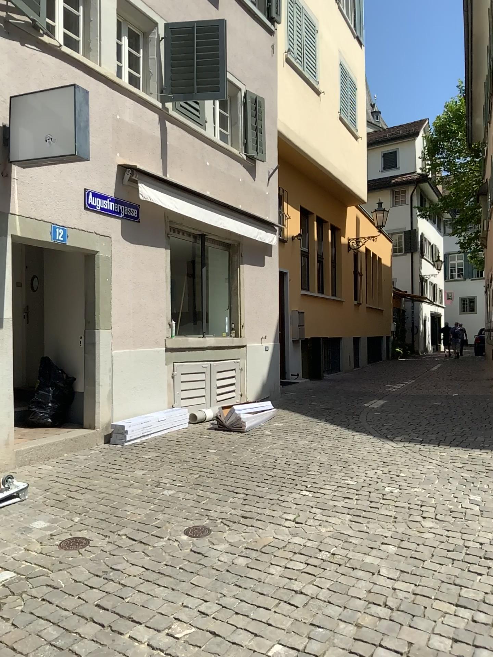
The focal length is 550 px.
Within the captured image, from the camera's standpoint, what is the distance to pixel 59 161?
4602mm

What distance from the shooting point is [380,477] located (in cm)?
476

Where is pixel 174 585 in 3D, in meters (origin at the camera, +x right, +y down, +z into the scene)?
(-0.38, 1.35, 2.86)

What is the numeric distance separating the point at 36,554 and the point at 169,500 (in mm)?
1163

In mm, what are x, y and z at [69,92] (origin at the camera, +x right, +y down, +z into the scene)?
(-1501, -1974, 4617)

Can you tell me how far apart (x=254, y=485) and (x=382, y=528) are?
1178 mm

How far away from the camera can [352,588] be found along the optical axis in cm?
288

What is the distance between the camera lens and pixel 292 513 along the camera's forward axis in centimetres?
390

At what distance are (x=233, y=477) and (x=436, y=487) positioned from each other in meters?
1.69

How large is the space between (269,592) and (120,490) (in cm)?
195

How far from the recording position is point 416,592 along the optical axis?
2.84m

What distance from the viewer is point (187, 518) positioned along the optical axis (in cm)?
379

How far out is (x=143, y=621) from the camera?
99.4 inches

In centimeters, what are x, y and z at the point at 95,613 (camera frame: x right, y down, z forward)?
(-72, 135, 257)

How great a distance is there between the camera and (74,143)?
4.60 metres

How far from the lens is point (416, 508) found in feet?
13.4
